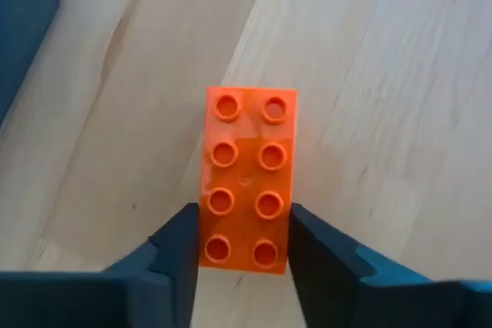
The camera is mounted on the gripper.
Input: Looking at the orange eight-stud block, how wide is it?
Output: 3.1 centimetres.
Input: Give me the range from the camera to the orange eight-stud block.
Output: 10.0 centimetres.
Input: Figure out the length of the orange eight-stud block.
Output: 6.2 centimetres.
